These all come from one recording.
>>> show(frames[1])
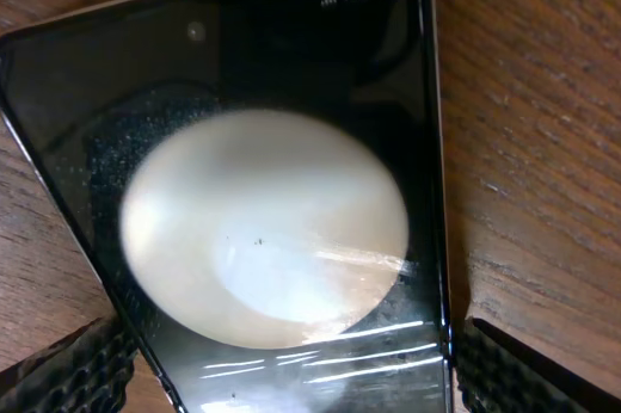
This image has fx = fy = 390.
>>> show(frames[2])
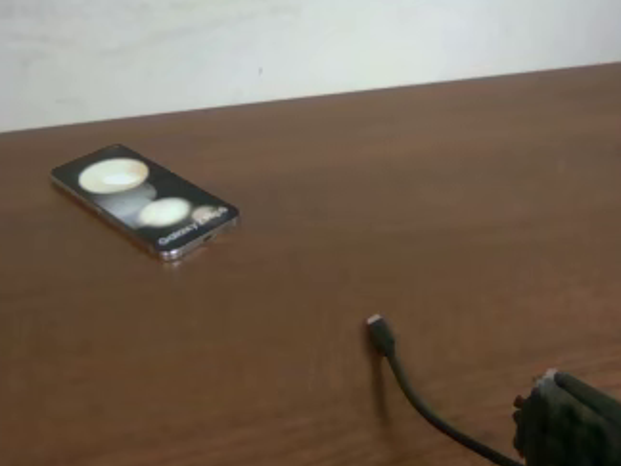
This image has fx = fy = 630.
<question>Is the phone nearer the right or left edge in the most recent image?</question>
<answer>Left</answer>
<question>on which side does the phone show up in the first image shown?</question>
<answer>Left</answer>
